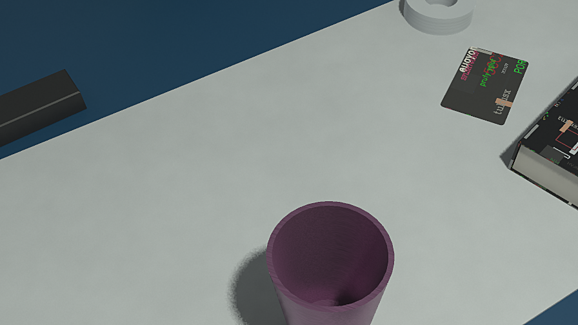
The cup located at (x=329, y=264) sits thirty-seven centimetres from the camera.
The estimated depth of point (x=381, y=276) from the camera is thirty-two centimetres.
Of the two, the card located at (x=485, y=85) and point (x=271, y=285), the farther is the card located at (x=485, y=85).
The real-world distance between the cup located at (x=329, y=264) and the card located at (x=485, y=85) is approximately twenty-five centimetres.
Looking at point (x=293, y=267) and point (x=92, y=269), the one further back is point (x=92, y=269).
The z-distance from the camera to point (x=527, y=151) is forty-four centimetres.
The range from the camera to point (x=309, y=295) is thirty-eight centimetres.
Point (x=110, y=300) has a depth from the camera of forty centimetres.
